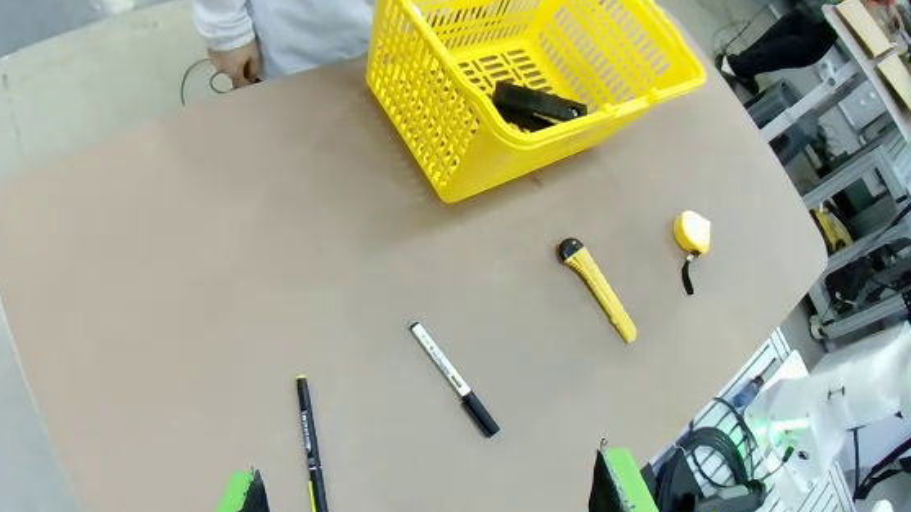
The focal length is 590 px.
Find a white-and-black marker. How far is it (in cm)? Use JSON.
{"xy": [470, 399], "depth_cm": 57.7}
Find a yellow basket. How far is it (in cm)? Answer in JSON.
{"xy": [535, 8], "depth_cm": 73.2}
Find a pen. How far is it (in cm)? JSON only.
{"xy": [316, 486], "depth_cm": 51.1}
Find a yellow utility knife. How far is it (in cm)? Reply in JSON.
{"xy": [574, 254], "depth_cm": 67.0}
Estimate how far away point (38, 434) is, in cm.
119.3
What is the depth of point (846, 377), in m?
0.751
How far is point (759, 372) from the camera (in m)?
0.906
